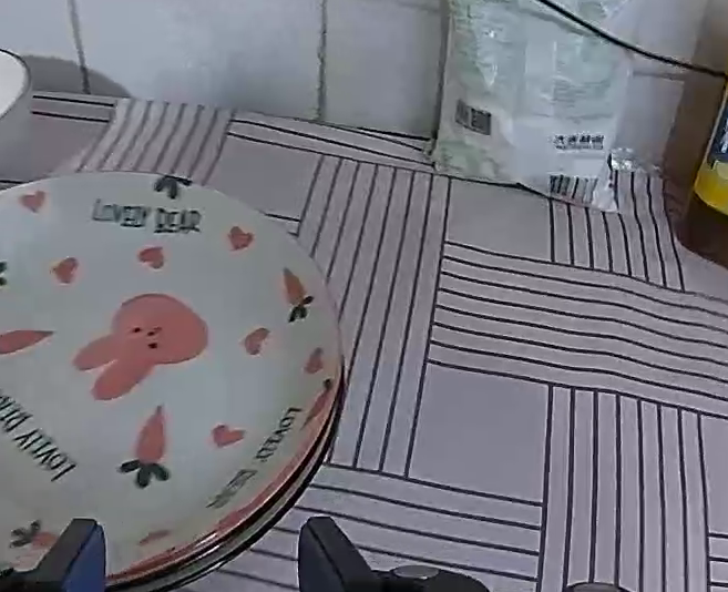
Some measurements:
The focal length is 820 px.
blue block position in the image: blue block not found
the point at (519, 59) z-depth: 37.7 centimeters
the white bag depth (from camera): 37.6 centimeters
measured distance the point at (565, 227) to the point at (637, 157): 8.4 centimeters
the point at (665, 240)/the white rabbit-and-carrot plate at (90, 363) farther from lens: the point at (665, 240)
